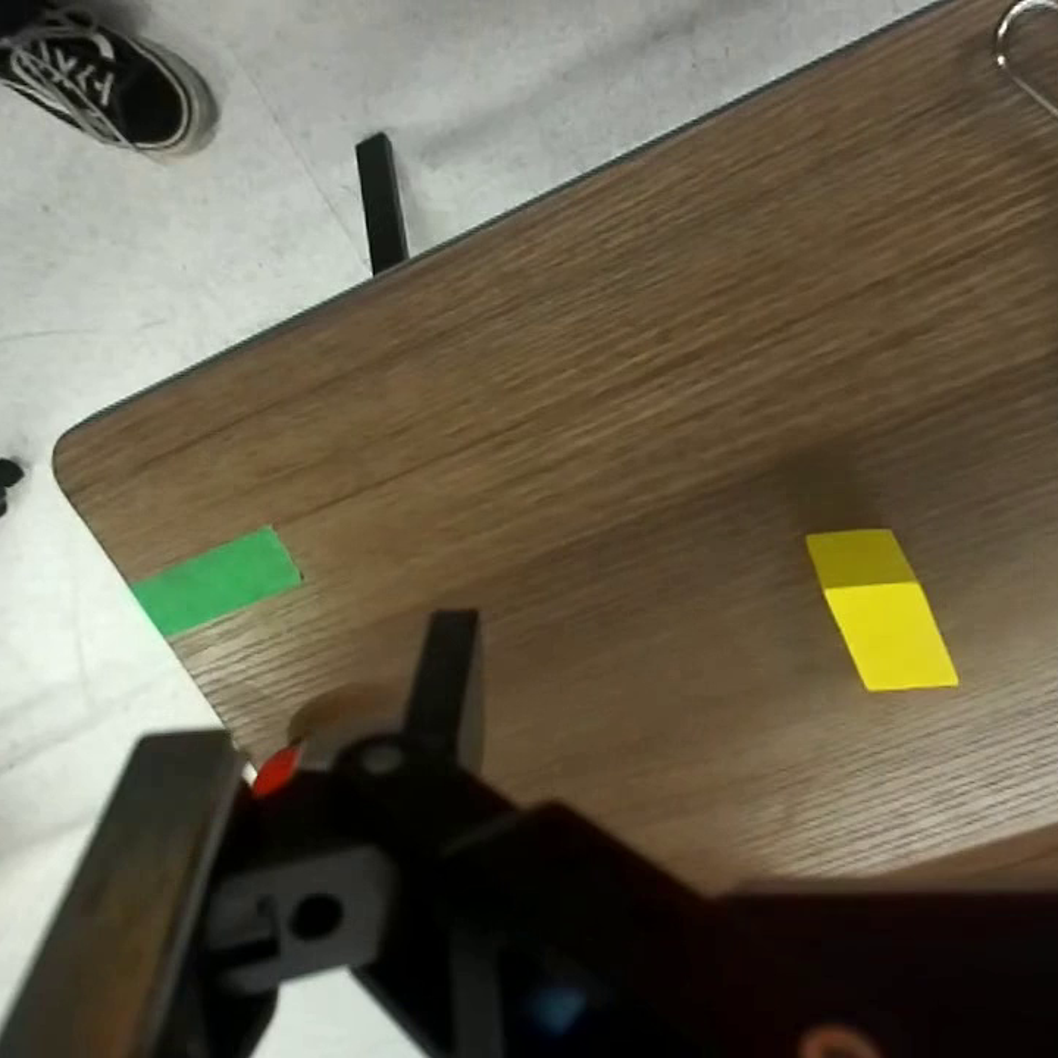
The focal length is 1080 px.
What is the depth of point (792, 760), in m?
0.391
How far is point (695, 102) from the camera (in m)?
0.962
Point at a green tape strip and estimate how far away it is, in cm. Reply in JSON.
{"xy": [237, 575], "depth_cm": 37.6}
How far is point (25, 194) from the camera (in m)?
1.019
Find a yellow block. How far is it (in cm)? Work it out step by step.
Position in the image: (870, 585)
Edge pixels: (848, 530), (912, 688)
Size in the image = √((912 − 848)² + (688 − 530)²) = 170 px
True size ≈ 5.4 cm
Depth = focal length × true size ÷ size in the image = 1080 × 5.4 ÷ 170 = 34.3 cm
